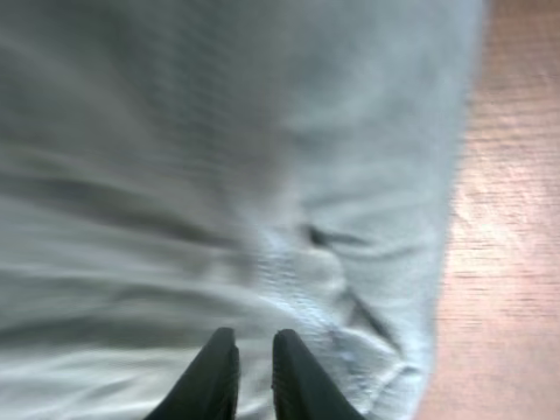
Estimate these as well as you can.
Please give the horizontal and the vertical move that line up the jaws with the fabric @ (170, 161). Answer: 24 mm to the left / 39 mm up.
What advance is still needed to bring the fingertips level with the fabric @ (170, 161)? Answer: 31 mm.
